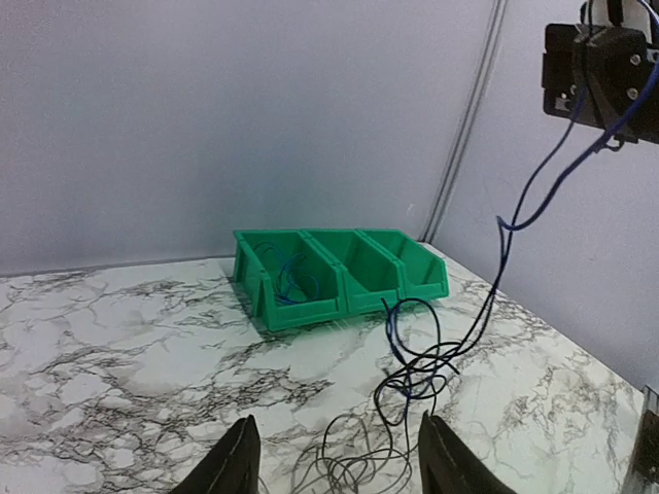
<question>What is the distance between the camera and the surface at (632, 289)? A rough figure will do. Answer in a sentence.</question>
<answer>From the lens, the surface at (632, 289) is about 56 centimeters away.</answer>
<question>Between the surface at (51, 211) and the surface at (632, 289), what's the distance? A rough figure will do. Answer in a sentence.</question>
<answer>The distance from the surface at (51, 211) to the surface at (632, 289) is 110 centimeters.</answer>
<question>If you measured straight from the surface at (368, 212) to the surface at (254, 128) with a ruler, what would you get? A rough figure will do. Answer in a sentence.</question>
<answer>The actual distance between the surface at (368, 212) and the surface at (254, 128) is close to 36 centimeters.</answer>
<question>Report the depth value at the surface at (368, 212). A rough figure will do. Answer in a sentence.</question>
<answer>The depth of the surface at (368, 212) is 82 centimeters.</answer>
